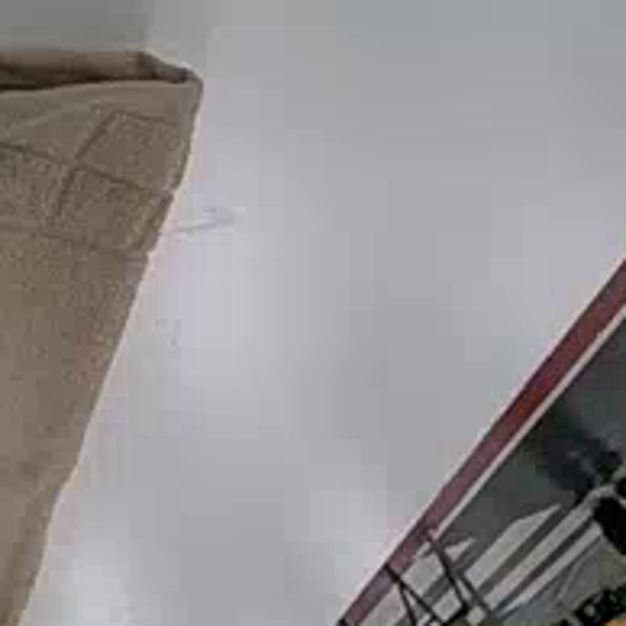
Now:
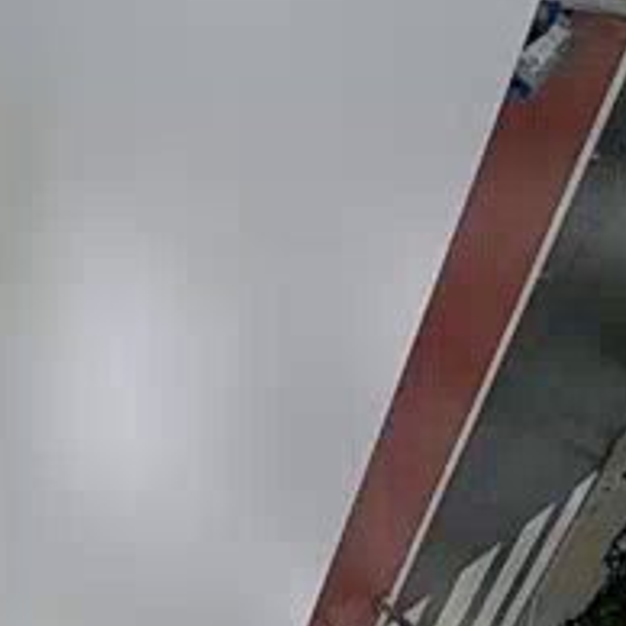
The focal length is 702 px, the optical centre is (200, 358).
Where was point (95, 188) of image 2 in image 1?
[319, 143]
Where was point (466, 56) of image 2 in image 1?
out of view
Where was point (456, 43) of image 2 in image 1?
out of view
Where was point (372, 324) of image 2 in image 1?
[537, 304]
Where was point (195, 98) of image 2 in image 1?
[443, 60]
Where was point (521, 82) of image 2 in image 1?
out of view
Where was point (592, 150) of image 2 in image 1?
out of view
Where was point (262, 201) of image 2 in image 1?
[474, 172]
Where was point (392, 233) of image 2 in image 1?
[588, 218]
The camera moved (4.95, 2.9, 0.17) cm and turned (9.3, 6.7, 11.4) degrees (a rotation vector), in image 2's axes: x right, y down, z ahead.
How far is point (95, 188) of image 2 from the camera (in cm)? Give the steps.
Same point in image 1: (319, 143)
Lens distortion: small
Without the rotation = (319, 143) rotated by (-9.3, -6.7, -11.4) degrees = (202, 253)
Disparity in x = 202 - 95 = 107 px
Pixels from centre = 202 - 200 = 2 px
Depth = (focal length · move right - pixels from centre · move ahead) / disparity = (702 · 4.95 - 2 · 0.17) / 107 = (3474.9 - 0.34) / 107 = 3474.56 / 107 = 32.5 cm
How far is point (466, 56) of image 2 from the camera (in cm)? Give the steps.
Same point in image 1: out of view, so can't triangulate
Depth ≈ 45.1 cm
